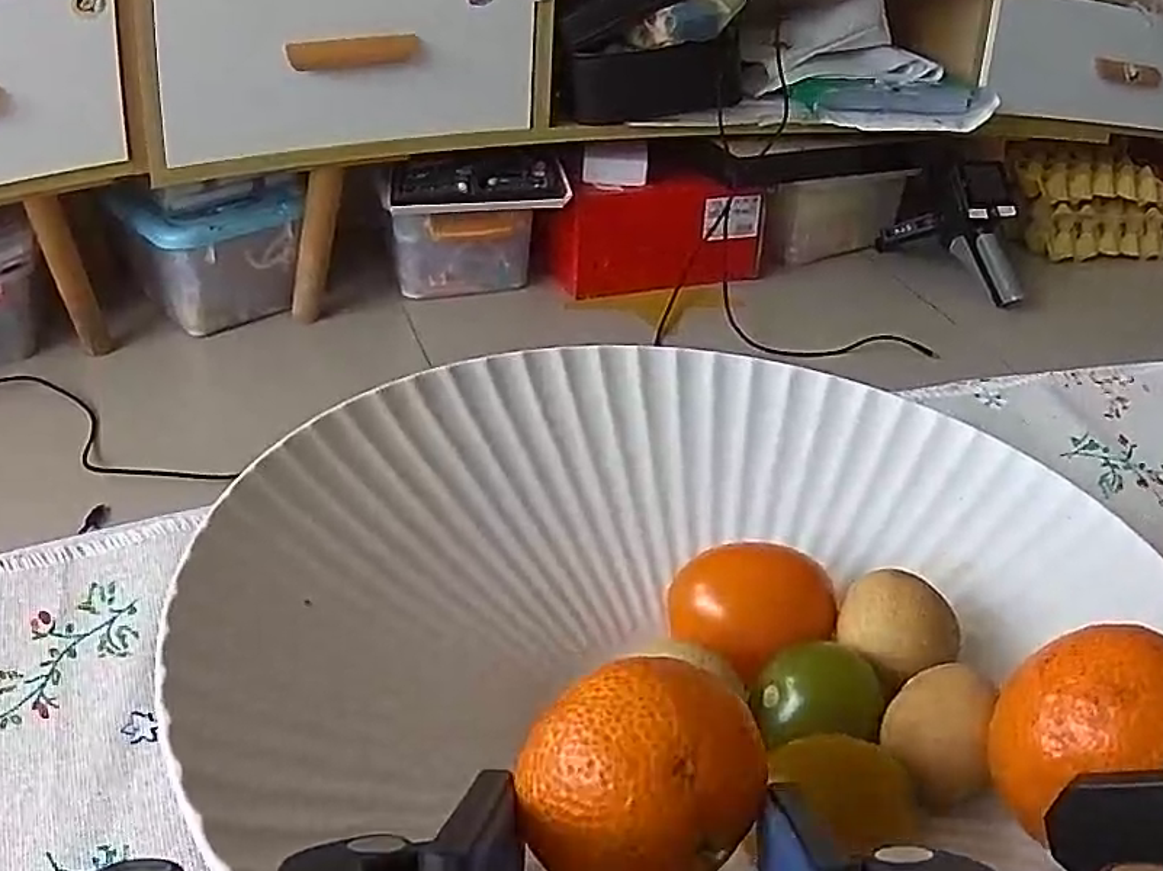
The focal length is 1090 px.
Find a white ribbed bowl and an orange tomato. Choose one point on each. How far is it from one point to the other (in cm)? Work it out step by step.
White ribbed bowl: at (472, 533), depth ~ 22.8 cm
Orange tomato: at (747, 598), depth ~ 21.2 cm
Offset across the image ~ 5.8 cm
Depth offset = 22.8 - 21.2 = 1.6 cm
Distance = sqrt(offset across the image**2 + depth offset**2) = sqrt(5.8**2 + 1.6**2) = 6.0 cm
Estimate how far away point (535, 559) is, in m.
0.232
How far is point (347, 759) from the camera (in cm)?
16.8
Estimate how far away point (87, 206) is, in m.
0.940
